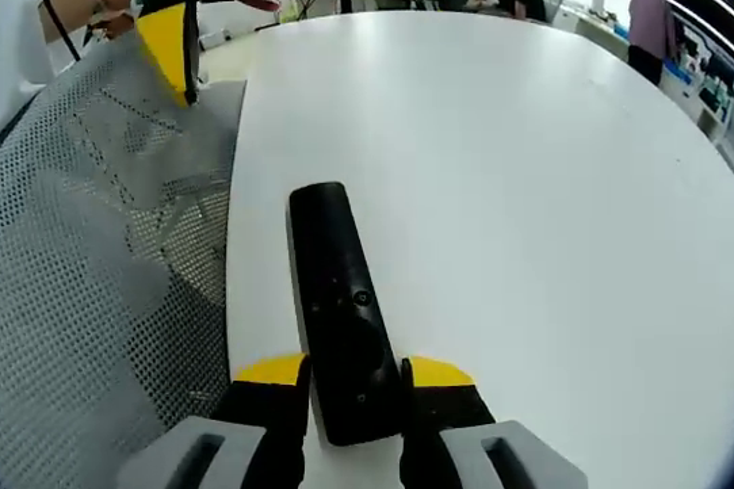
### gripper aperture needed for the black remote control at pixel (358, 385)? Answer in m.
0.036 meters

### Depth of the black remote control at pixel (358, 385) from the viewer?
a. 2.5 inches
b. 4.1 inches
b. 4.1 inches

